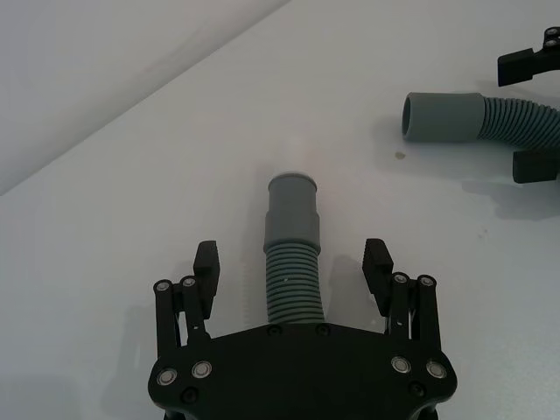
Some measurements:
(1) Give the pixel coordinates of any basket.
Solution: I can't see the basket here.
